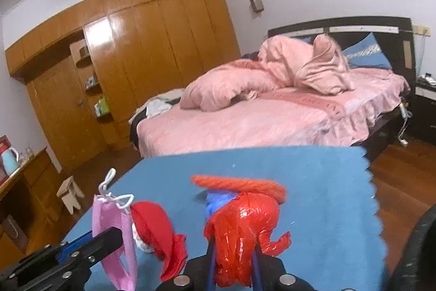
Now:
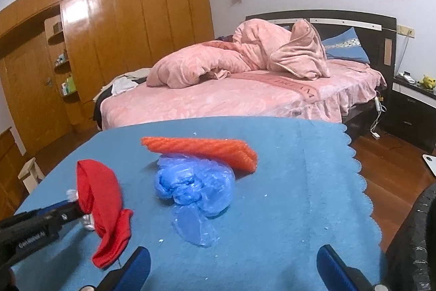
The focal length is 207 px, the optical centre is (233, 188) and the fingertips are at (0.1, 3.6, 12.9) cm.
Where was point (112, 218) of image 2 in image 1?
[169, 244]
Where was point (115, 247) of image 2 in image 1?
[176, 265]
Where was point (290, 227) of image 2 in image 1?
[311, 247]
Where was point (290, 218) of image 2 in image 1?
[312, 241]
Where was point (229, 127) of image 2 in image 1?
[264, 159]
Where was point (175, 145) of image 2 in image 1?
[220, 184]
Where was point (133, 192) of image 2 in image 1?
[184, 219]
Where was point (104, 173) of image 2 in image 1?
[156, 211]
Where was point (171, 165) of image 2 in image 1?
[217, 200]
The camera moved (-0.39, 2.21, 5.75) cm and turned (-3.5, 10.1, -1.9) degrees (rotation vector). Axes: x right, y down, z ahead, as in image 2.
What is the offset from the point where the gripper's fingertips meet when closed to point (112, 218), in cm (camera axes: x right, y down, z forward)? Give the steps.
Same point in image 1: (169, 244)
Lens distortion: too large to triangulate
Depth ≈ 17.8 cm
Right of the camera ≈ -11.9 cm
Down from the camera ≈ 2.9 cm
Offset = (right, down, depth) - fingertips = (-11.9, 2.9, 17.8) - (0.1, 3.6, 12.9) = (-12.0, -0.7, 4.9) cm
Would the fingertips close on that exact spot? no
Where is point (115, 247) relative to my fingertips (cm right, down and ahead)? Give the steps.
Same point in image 1: (176, 265)
Lens distortion: too large to triangulate
Depth ≈ 16.5 cm
Right of the camera ≈ -11.0 cm
Down from the camera ≈ 5.5 cm
Offset = (right, down, depth) - fingertips = (-11.0, 5.5, 16.5) - (0.1, 3.6, 12.9) = (-11.1, 1.9, 3.6) cm
Would the fingertips close on that exact spot? no
